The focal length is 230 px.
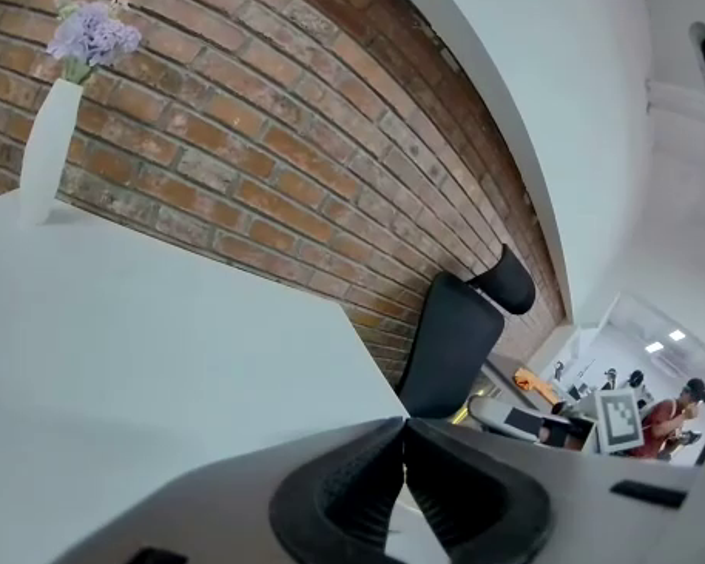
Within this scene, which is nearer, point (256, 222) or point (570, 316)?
point (256, 222)

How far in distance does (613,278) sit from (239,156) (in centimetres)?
334.3

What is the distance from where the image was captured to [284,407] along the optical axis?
11.32 inches

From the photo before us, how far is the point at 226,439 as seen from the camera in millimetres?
212

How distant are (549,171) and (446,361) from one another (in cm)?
76.3

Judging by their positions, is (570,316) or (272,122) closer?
(272,122)

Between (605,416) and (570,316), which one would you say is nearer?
(605,416)

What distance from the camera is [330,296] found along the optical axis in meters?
0.674

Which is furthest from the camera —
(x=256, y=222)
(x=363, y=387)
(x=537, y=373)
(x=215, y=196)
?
(x=537, y=373)

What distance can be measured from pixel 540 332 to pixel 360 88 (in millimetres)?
2422

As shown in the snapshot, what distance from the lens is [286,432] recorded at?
0.832ft

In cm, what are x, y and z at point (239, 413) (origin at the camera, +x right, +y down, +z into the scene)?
(-14.0, 15.1, 24.9)

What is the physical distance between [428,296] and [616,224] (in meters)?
1.999

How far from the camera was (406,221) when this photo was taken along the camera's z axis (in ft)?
2.127

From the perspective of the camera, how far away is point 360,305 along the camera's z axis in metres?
0.733

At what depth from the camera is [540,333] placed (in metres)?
1.796

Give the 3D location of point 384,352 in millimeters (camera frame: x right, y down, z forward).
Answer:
(124, 281, 898)

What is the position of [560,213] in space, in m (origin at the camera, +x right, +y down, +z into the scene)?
(0.818, -0.306, 0.696)

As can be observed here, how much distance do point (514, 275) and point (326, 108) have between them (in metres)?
0.730

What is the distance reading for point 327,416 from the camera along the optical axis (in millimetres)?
304

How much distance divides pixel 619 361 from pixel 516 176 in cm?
526.6

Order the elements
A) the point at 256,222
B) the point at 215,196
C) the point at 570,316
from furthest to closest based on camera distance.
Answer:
the point at 570,316
the point at 256,222
the point at 215,196

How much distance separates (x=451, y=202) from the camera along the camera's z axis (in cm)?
67.2
